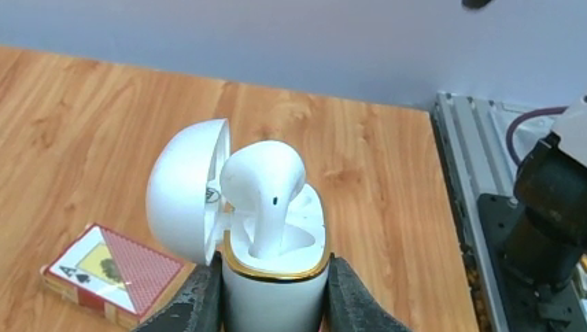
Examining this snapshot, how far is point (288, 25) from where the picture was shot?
2.498 ft

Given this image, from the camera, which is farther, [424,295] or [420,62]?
[420,62]

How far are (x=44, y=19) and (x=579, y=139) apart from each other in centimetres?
64.9

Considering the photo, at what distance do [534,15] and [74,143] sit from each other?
560mm

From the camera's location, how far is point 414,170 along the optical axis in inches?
26.18

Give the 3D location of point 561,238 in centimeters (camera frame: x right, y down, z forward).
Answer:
(23.0, 6.2, 50.9)

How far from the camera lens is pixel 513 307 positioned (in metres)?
0.517

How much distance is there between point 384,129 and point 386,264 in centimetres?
22.2

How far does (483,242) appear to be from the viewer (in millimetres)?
582

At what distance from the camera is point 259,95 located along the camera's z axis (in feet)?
2.414

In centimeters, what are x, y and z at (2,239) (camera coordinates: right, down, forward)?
(-24.8, 6.3, 49.5)

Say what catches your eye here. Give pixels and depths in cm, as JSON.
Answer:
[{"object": "white case", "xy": [273, 303], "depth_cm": 11.5}]

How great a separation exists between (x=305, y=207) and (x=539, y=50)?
2.397ft

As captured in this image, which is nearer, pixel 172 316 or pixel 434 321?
pixel 172 316

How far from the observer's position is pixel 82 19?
0.769 meters

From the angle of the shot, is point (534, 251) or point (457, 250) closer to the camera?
point (534, 251)

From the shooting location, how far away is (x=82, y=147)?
606 mm

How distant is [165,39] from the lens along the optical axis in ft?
2.562
